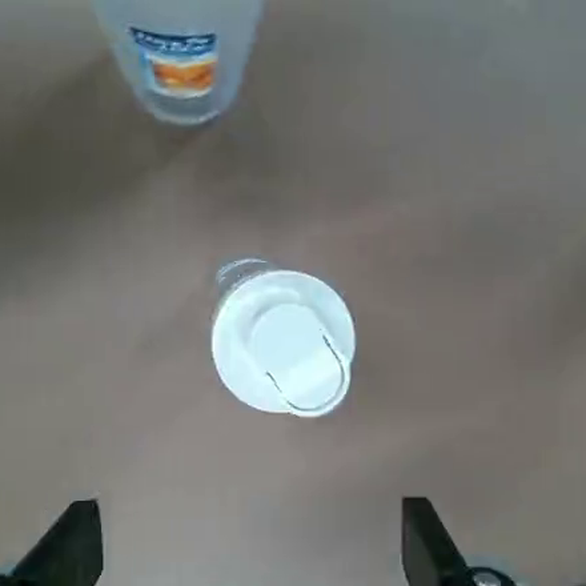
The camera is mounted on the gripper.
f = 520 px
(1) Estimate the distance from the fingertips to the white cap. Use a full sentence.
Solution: The separation between the fingertips and the white cap measures 0.055 meters.
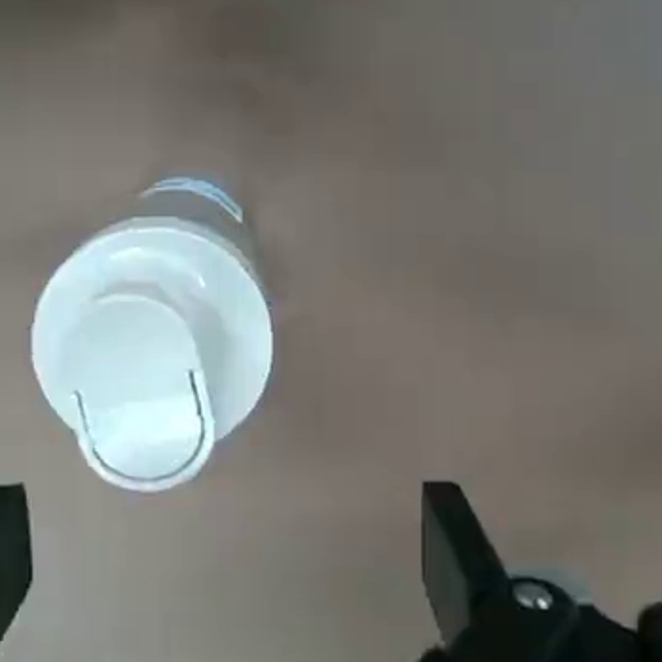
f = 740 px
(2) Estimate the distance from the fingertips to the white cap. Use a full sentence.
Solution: The separation between the fingertips and the white cap measures 0.039 meters.
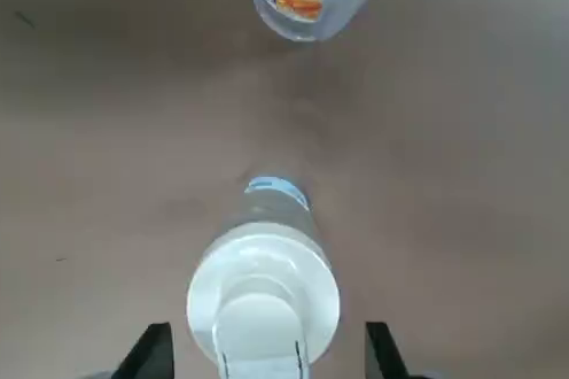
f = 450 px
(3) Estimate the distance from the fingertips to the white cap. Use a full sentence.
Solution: The separation between the fingertips and the white cap measures 0.025 meters.
